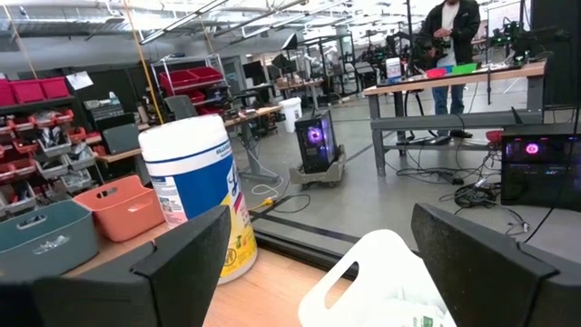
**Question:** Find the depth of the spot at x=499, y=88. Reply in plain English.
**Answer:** The distance from the camera to the spot at x=499, y=88 is 281.6 cm.

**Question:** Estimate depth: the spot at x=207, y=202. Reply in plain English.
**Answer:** The spot at x=207, y=202 appears at a camera distance of 34.2 cm.

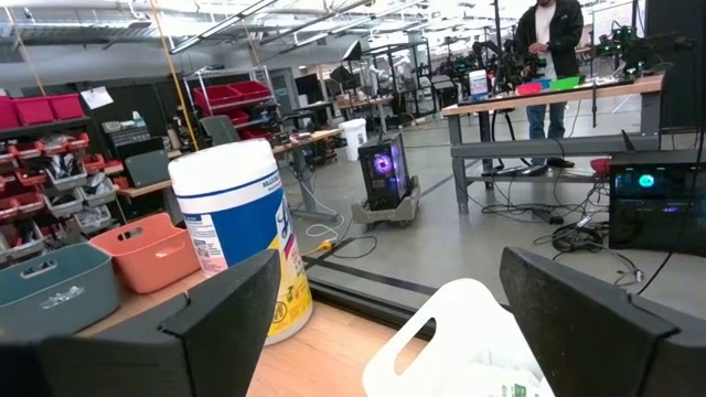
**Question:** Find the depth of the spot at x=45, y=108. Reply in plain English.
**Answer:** The distance from the camera to the spot at x=45, y=108 is 156.4 cm.

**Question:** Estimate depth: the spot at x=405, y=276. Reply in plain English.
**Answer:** The spot at x=405, y=276 appears at a camera distance of 186.0 cm.

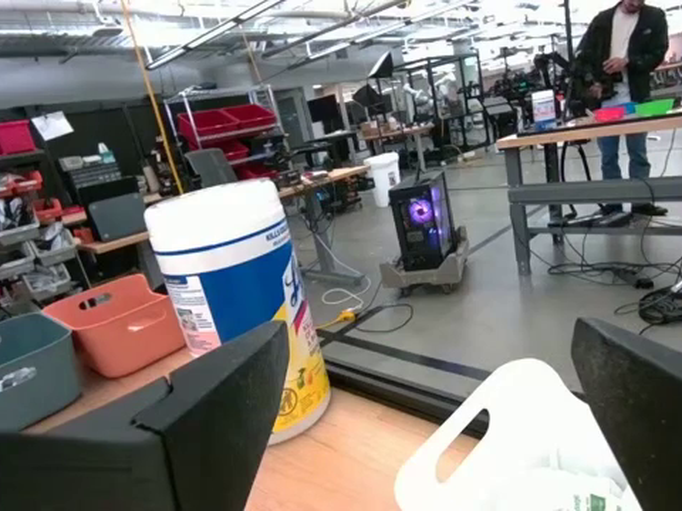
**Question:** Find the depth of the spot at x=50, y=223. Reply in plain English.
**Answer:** The distance from the camera to the spot at x=50, y=223 is 184.5 cm.

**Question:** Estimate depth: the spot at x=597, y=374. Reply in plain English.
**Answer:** The spot at x=597, y=374 appears at a camera distance of 9.1 cm.

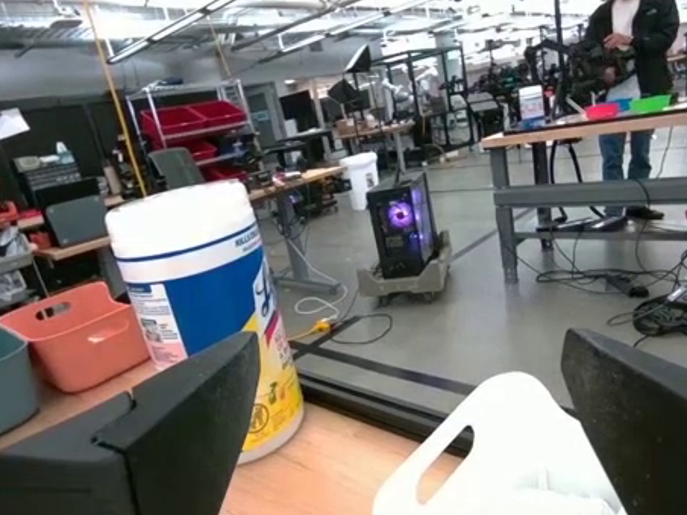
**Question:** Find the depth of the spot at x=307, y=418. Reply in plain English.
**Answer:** The distance from the camera to the spot at x=307, y=418 is 44.3 cm.

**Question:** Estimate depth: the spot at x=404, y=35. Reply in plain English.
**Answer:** The spot at x=404, y=35 appears at a camera distance of 453.3 cm.

